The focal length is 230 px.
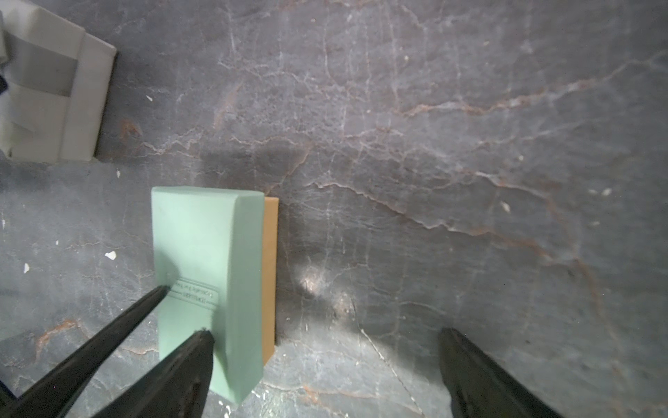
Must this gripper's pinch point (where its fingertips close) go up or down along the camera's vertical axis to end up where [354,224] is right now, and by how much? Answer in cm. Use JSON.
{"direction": "up", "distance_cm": 4.4}

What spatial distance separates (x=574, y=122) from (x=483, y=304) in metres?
0.067

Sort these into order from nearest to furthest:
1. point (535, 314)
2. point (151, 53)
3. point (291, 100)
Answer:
point (535, 314), point (291, 100), point (151, 53)

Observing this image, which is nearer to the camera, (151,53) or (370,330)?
(370,330)

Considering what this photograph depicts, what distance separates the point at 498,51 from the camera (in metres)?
0.083

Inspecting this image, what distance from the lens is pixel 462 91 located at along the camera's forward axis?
87 mm

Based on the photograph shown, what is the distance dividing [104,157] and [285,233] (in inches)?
5.59

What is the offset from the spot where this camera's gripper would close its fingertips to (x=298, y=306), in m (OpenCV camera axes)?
(-0.015, -0.005, 0.023)

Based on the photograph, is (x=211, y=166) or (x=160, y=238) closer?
(x=160, y=238)

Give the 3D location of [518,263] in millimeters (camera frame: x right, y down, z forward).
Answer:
(71, 19, 86)

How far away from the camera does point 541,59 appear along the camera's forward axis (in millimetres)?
79

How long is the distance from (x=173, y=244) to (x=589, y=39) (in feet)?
0.533

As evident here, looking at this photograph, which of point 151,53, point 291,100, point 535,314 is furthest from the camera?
point 151,53

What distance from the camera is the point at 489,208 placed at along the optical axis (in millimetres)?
88

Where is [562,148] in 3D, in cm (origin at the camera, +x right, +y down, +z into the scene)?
(8.0, -1.9, 7.9)

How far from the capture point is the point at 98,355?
78 mm

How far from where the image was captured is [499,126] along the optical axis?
85 mm

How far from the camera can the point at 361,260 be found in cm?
10.5

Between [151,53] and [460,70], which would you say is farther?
[151,53]

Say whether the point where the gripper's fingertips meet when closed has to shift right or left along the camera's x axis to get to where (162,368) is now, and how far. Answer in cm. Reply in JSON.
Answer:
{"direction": "left", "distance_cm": 5.1}

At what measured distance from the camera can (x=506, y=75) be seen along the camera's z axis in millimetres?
83

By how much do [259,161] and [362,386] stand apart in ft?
0.371

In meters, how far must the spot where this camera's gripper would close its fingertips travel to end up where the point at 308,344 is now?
0.028

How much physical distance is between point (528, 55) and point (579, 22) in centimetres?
1.5

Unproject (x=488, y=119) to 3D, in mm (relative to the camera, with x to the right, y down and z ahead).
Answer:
(59, -30, 85)

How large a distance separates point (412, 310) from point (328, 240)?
4.5 cm

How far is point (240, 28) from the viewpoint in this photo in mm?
115
